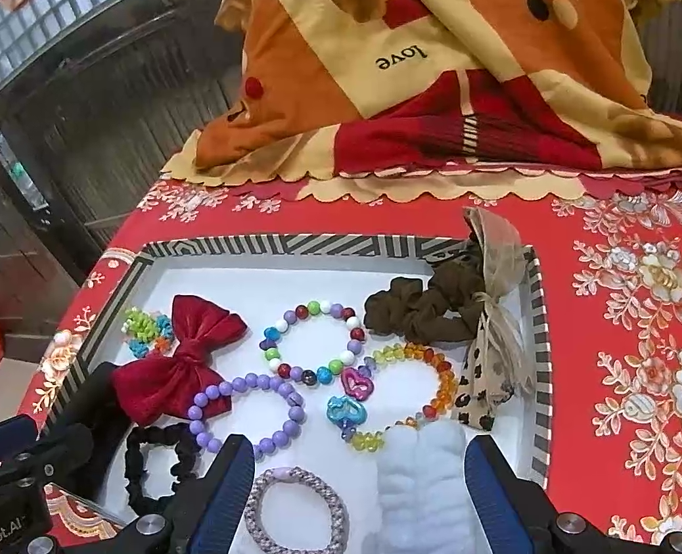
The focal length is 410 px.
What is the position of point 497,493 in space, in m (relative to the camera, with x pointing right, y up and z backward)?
(0.039, -0.052, -0.084)

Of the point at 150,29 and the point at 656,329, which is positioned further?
the point at 150,29

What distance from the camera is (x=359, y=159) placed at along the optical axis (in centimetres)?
40.0

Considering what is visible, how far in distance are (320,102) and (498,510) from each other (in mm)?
449

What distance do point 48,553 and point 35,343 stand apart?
2206 millimetres

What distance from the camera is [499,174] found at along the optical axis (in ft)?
1.190

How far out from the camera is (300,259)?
0.314 meters

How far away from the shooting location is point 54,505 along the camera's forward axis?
22.2 cm

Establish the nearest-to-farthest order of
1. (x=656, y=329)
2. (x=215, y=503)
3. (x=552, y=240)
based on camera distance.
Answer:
(x=215, y=503)
(x=656, y=329)
(x=552, y=240)

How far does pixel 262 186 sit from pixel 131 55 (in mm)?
506

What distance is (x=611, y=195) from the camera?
322 millimetres

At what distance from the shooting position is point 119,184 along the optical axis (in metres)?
0.895

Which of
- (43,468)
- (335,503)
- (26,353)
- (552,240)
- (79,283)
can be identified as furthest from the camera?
(26,353)

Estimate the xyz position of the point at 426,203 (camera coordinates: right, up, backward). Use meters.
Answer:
(0.076, 0.067, -0.356)

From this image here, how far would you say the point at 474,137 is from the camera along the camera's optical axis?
1.221ft

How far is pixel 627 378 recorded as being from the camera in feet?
0.674

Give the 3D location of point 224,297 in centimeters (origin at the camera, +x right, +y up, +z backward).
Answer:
(-9.5, -1.5, -32.3)

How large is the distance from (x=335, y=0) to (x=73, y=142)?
2.498 ft

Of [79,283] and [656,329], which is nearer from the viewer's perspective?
[656,329]

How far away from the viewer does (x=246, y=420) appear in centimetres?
24.1

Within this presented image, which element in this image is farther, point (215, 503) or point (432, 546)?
point (432, 546)

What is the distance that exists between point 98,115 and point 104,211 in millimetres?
314

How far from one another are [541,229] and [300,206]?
0.223m
